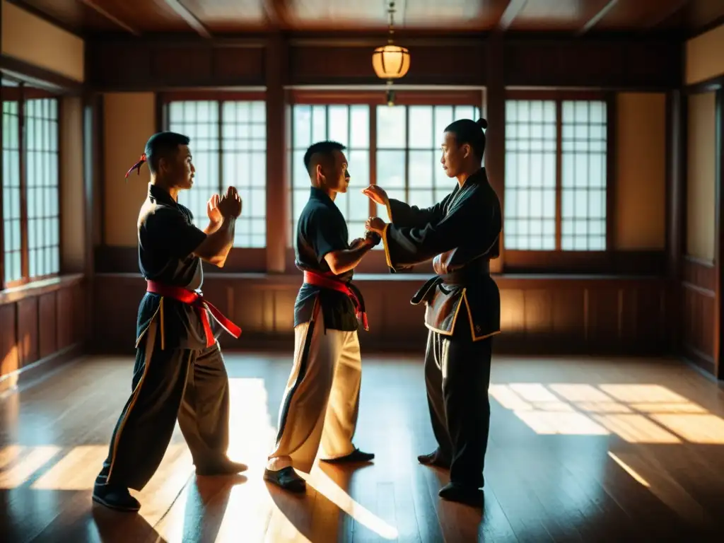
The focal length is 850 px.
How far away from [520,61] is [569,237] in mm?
1506

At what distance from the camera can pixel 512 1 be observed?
5605 millimetres

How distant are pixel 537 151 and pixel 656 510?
4292 mm

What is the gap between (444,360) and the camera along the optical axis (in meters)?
3.40

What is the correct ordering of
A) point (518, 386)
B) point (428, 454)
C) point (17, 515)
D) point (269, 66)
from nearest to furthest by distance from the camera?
point (17, 515)
point (428, 454)
point (518, 386)
point (269, 66)

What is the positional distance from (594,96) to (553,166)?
649 millimetres

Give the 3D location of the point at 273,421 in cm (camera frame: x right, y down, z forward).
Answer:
(-47, 80, 454)

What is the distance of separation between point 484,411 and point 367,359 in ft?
10.2

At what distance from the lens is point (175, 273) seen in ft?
10.7

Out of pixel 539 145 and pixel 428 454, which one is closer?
pixel 428 454

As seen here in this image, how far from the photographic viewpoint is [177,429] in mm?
4402

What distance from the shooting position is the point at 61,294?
6250 mm

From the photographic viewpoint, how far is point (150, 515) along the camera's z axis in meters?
3.13

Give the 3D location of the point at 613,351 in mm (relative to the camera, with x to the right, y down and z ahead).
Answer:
(1993, 631, 6766)

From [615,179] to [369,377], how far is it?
2794 mm

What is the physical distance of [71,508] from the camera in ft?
10.5

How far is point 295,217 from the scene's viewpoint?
711 centimetres

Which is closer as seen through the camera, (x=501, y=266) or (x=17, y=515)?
(x=17, y=515)

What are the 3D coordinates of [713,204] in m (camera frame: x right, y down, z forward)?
(2.52, -0.48, 6.12)

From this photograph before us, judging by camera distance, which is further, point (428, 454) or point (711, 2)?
point (711, 2)

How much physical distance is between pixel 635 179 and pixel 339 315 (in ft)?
14.1

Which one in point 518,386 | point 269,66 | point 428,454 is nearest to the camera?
point 428,454

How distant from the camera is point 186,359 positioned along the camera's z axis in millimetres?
3271
